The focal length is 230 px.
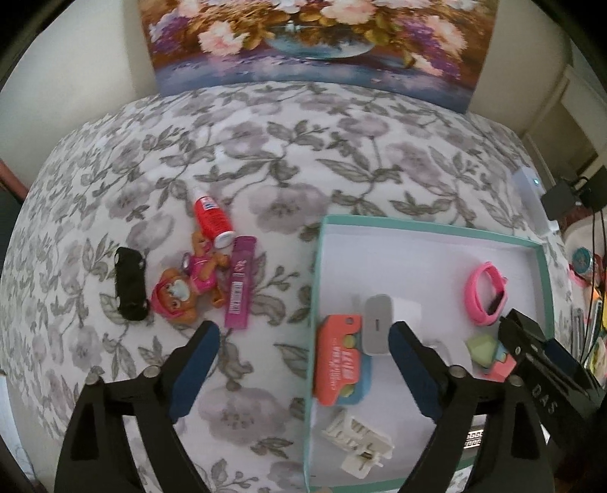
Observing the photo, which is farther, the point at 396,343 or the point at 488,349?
the point at 488,349

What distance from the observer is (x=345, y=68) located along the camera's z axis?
0.277 m

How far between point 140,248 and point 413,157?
0.338m

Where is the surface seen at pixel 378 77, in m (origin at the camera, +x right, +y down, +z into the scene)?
(0.125, -0.302, 0.282)

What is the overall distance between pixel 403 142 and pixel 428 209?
0.346ft

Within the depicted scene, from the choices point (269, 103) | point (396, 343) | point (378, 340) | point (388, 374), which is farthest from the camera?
point (269, 103)

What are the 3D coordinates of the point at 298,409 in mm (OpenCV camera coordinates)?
(-3, 121, 162)

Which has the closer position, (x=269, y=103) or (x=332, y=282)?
(x=332, y=282)

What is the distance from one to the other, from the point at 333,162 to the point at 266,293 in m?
0.157

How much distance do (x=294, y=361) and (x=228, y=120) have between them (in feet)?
1.007

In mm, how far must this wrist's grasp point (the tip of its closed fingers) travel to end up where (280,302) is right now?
64

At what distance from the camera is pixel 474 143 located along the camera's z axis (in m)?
0.267

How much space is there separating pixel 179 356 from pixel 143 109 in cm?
49.2

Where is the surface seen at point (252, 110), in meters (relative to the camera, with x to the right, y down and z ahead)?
(-0.072, -0.214, 0.277)

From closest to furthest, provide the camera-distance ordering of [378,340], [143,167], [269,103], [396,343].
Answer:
[396,343]
[378,340]
[143,167]
[269,103]

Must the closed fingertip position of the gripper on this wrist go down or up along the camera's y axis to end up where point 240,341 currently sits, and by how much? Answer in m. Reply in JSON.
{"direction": "down", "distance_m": 0.032}

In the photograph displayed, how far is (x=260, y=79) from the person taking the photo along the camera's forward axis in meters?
0.305

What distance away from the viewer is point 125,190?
0.235 metres

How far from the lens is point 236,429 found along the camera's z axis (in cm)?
15.5

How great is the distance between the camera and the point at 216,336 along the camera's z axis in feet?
0.341

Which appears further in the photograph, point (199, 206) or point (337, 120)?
point (337, 120)

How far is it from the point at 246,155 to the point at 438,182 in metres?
0.230

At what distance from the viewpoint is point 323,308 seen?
7.37 inches

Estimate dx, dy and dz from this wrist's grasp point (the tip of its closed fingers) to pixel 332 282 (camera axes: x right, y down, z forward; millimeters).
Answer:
(25, -16, 63)

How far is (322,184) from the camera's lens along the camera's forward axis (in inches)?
9.06

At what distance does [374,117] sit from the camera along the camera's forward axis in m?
0.265

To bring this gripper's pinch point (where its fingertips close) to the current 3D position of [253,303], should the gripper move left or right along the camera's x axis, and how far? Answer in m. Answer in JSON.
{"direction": "left", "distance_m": 0.041}
